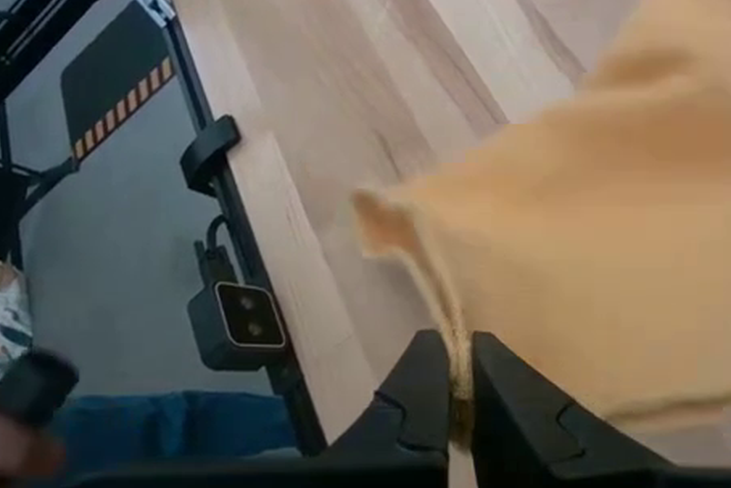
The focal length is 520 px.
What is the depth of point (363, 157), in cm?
33.4
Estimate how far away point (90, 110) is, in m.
2.045
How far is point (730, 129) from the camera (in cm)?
22.4
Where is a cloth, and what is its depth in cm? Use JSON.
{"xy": [673, 234], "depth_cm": 22.7}
